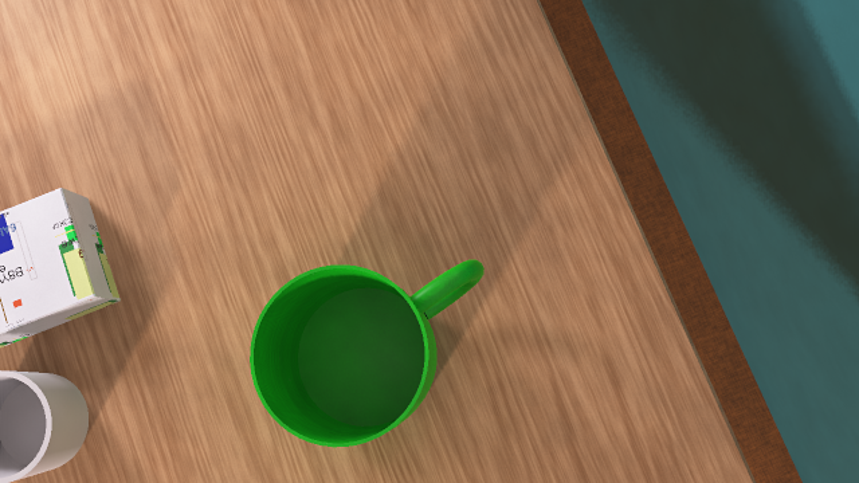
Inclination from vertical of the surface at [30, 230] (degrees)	90
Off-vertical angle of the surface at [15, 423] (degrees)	90
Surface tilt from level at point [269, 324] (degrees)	89
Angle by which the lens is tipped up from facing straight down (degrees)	9
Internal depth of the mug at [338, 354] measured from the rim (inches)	3.0
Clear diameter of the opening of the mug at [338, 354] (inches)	3.1
